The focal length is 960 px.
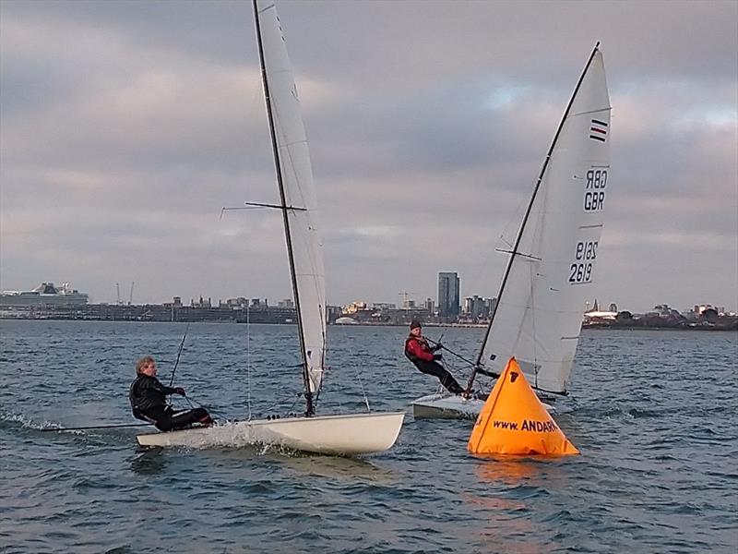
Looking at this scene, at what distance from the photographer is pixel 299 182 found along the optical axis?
13953mm

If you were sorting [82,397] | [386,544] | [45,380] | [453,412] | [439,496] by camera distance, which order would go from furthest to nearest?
[45,380], [82,397], [453,412], [439,496], [386,544]

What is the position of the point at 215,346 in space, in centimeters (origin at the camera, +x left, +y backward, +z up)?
(1057, -6575, -479)

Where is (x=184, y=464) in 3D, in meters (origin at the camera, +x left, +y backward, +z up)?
(2.60, -13.52, -2.66)

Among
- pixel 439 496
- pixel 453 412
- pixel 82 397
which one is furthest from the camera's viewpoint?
pixel 82 397

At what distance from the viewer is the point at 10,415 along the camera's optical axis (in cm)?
1969

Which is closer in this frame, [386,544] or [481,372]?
[386,544]

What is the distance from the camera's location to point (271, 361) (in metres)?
44.2

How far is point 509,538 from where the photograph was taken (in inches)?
387

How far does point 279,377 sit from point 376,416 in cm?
1926

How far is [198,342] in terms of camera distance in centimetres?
7588

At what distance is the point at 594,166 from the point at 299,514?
39.5ft

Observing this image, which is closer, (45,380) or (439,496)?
(439,496)

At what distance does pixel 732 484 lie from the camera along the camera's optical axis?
1295 cm

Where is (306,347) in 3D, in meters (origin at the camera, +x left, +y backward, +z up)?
(0.93, -14.25, -1.05)

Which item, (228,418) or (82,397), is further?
(82,397)

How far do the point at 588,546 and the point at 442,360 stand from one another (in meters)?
9.89

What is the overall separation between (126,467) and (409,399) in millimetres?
11727

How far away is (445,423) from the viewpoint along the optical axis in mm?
18328

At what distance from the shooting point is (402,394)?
25.9 meters

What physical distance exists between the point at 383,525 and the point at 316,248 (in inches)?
202

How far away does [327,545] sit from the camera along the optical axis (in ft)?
31.6

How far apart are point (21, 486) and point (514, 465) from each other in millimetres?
6669
